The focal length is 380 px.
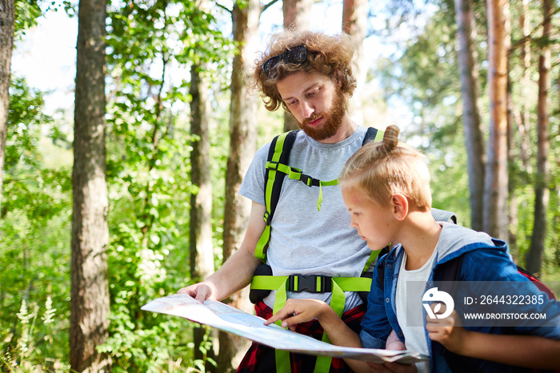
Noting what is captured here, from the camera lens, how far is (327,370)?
165 cm

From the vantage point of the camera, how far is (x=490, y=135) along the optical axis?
7508mm

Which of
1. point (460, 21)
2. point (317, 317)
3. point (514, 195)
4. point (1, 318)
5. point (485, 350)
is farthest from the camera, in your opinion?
point (514, 195)

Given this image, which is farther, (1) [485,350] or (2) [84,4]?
(2) [84,4]

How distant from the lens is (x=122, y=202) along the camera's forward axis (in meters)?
5.63

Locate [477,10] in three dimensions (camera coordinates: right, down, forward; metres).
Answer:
(5.46, -4.88, 10.48)

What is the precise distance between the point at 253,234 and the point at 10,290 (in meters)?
4.36

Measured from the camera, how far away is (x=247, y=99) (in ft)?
14.6

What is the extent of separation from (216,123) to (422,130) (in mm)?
11467

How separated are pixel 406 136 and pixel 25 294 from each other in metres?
17.8

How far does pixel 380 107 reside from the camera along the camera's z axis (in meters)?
21.4

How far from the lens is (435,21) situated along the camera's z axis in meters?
13.0

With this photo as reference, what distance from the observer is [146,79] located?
167 inches

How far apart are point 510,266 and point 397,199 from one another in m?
0.39

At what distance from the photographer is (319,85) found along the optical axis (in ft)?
6.60

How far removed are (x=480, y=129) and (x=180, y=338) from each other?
24.9 ft

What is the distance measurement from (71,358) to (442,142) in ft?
49.6

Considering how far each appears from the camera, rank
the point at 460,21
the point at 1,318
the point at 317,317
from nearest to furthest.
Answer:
the point at 317,317, the point at 1,318, the point at 460,21

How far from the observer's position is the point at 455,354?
4.04 feet

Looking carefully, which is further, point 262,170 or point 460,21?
point 460,21

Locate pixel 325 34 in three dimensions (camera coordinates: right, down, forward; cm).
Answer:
(27, -89, 223)

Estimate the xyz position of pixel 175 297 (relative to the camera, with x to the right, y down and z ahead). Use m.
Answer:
(-0.44, 0.47, 1.61)

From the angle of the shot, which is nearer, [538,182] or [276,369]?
[276,369]
